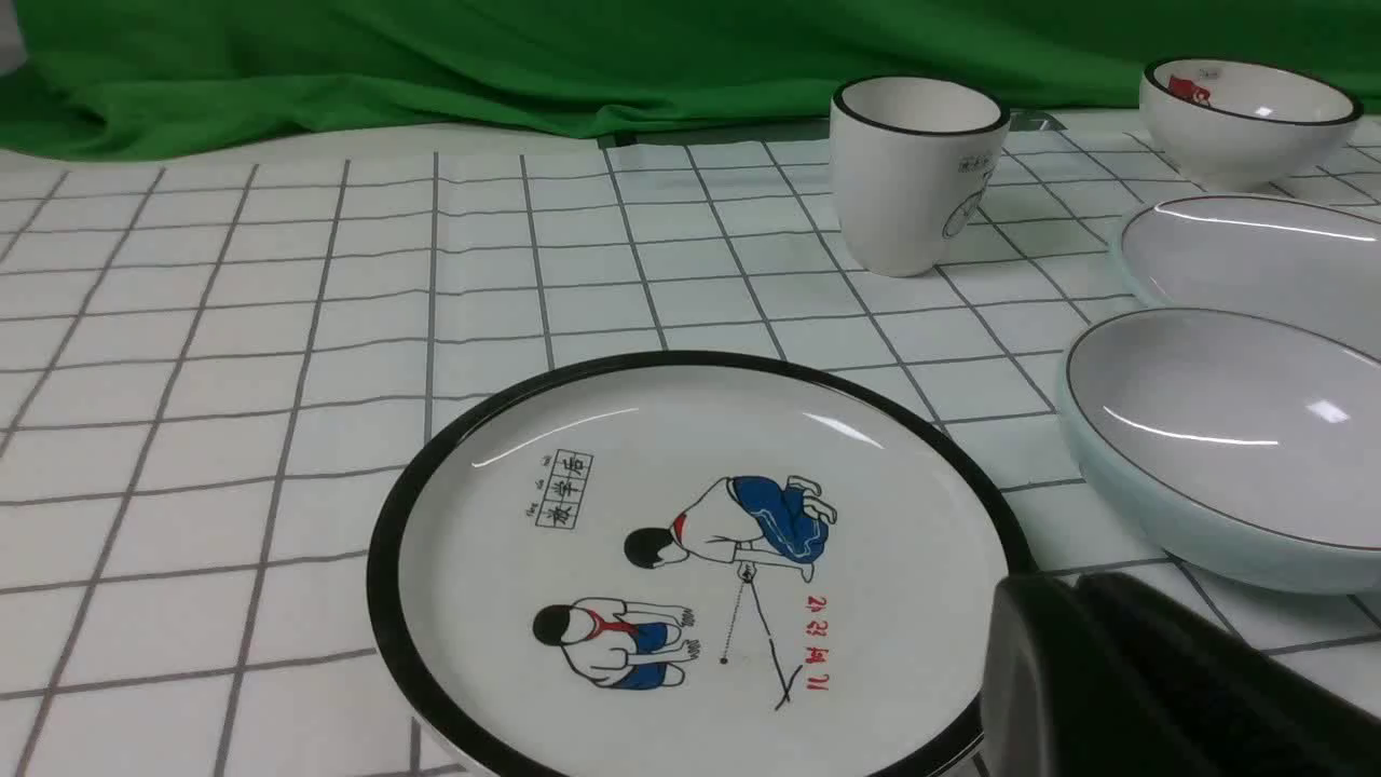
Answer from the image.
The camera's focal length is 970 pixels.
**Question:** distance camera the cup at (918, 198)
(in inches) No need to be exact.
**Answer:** 17 inches

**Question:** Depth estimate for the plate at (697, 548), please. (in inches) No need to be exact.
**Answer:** 12 inches

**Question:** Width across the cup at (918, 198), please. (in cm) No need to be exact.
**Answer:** 7 centimetres

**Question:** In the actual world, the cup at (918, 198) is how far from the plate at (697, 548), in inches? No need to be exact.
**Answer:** 8 inches

